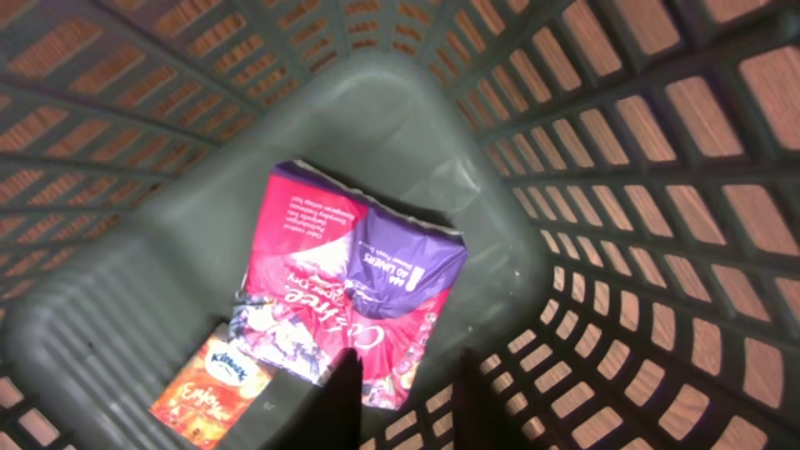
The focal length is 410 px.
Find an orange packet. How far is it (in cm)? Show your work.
Location: (220, 381)
Edges: (185, 366), (242, 413)
Size in pixels = √((242 − 185)² + (413 − 366)²) = 74 px
True size ≈ 5.3 cm
Depth = focal length × true size ÷ size in pixels = 410 × 5.3 ÷ 74 = 29.4 cm
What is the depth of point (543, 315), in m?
0.29
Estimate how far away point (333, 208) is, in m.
0.24
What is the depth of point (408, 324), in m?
0.25
